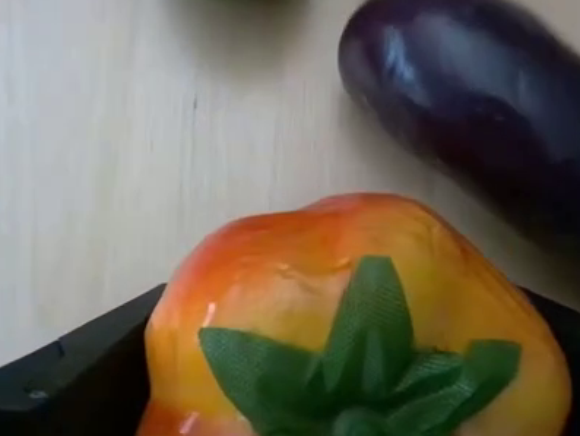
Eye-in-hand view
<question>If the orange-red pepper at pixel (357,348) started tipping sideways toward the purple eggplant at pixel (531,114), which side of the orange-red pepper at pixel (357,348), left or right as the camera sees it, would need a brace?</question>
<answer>right</answer>
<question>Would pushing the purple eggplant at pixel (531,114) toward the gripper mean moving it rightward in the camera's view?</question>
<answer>no</answer>
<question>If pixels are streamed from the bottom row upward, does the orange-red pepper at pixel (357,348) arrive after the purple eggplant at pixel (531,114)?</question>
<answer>no</answer>
